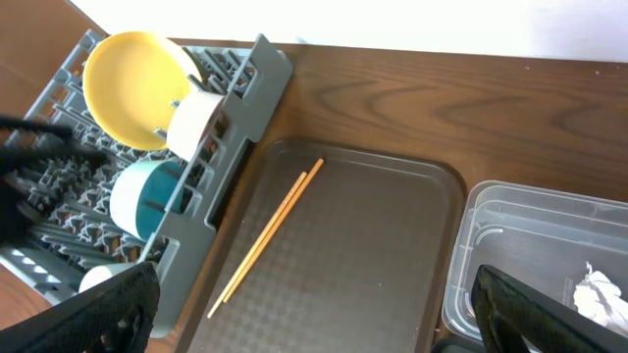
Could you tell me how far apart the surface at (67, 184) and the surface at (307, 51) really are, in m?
0.542 m.
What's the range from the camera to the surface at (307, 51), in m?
0.574 m.
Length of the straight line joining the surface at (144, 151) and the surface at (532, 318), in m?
0.637 m.
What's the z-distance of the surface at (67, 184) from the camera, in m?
0.631 m.
